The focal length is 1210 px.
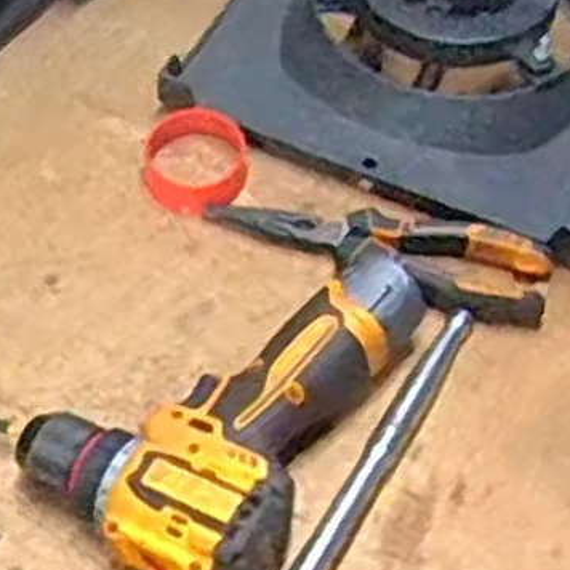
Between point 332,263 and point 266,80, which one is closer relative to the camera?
point 332,263

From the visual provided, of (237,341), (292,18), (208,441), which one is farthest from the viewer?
(292,18)

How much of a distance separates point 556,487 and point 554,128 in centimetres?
22.8

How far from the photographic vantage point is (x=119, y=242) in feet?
2.42

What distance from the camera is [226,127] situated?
2.500 feet

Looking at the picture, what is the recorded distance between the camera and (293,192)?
763 millimetres

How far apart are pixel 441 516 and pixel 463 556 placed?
2.5cm

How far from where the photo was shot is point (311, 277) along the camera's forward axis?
0.73 m

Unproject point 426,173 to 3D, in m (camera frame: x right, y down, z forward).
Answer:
(0.089, -0.070, 0.765)

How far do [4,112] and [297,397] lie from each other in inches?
11.74

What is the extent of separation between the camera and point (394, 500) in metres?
0.66

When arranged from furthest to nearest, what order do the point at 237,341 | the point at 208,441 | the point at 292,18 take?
1. the point at 292,18
2. the point at 237,341
3. the point at 208,441

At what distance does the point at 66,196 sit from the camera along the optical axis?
0.75 m

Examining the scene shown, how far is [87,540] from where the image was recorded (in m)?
0.63

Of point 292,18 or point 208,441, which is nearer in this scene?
point 208,441

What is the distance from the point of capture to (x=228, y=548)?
56.8 centimetres

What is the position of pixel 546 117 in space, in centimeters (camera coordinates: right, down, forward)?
(16.3, -10.5, 75.5)

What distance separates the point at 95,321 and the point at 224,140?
0.15m

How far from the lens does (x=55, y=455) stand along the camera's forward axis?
625mm

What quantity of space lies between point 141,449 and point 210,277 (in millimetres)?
155

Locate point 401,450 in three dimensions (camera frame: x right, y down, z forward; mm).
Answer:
(60, 86, 644)

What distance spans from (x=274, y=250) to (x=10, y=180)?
6.81 inches
